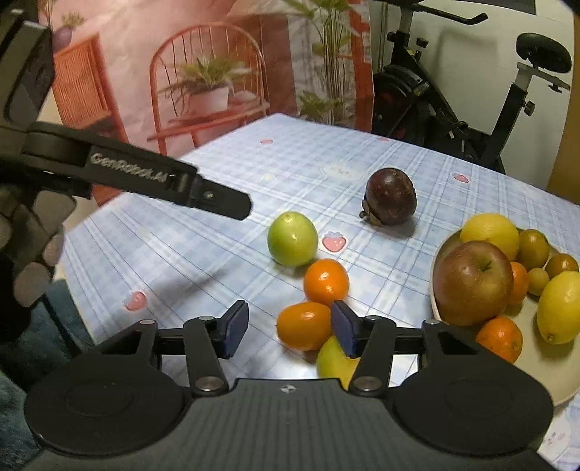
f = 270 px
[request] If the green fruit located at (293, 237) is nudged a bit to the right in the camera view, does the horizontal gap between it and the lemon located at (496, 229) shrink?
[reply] Yes.
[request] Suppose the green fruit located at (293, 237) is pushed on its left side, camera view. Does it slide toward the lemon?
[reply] Yes.
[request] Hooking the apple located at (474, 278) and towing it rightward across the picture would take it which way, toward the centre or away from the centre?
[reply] Away from the centre.
